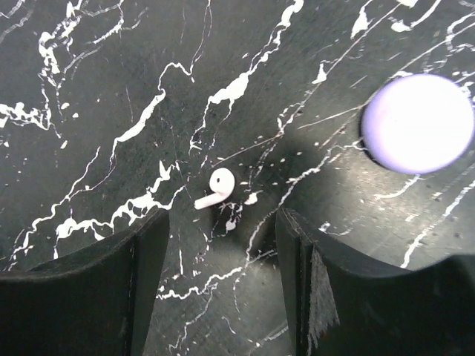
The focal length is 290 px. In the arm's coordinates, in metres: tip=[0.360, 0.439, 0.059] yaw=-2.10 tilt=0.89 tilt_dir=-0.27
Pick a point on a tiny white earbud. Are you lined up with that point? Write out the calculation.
Tiny white earbud: at (221, 181)
Where the gripper would land, going straight down: (240, 205)
Gap right in the image ≈ -0.010 m
Gap up in the image ≈ 0.016 m
Image right, in the arm's axes = (cos(yaw), sin(yaw)) = (cos(-2.10), sin(-2.10)) = (-0.505, -0.863)
Image up, in the arm's axes = (-sin(yaw), cos(yaw)) = (0.863, -0.505)
Move = gap right × image right + gap up × image up = -0.010 × (-0.505, -0.863) + 0.016 × (0.863, -0.505) = (0.019, 0.001) m
Goal = tip + move = (0.360, 0.439) + (0.019, 0.001) = (0.379, 0.440) m
Distance to move = √(0.019² + 0.001²) = 0.019 m
Lined up (within 0.02 m)? 0.019 < 0.02, so yes
